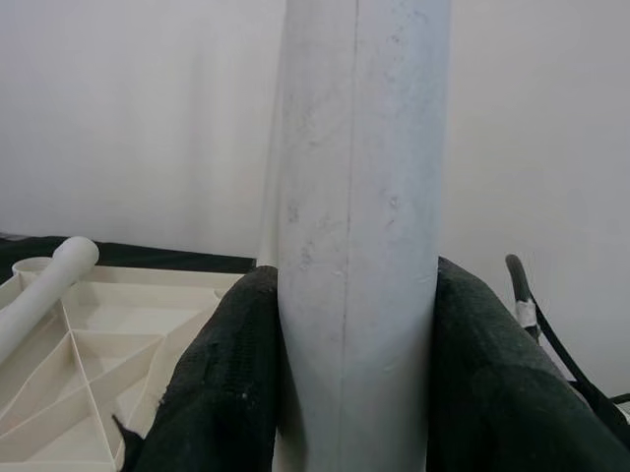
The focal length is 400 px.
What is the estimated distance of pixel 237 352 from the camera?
61 millimetres

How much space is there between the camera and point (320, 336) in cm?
6.8

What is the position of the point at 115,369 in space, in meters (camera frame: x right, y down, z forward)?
(-0.172, 0.110, 0.339)

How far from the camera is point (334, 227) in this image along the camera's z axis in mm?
65

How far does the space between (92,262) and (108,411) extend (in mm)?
228

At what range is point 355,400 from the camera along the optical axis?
0.225ft

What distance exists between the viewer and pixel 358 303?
0.066 metres

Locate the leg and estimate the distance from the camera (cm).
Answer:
(359,237), 6.5 cm

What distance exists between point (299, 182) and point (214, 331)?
2.8cm

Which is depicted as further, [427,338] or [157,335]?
[157,335]

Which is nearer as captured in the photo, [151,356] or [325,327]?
[325,327]

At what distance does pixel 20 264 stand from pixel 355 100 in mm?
506

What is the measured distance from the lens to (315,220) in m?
0.066

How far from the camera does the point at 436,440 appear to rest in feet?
0.223

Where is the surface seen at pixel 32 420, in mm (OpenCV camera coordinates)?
(-201, 127, 283)

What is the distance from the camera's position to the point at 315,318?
68 millimetres

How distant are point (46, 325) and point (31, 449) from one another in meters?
0.159
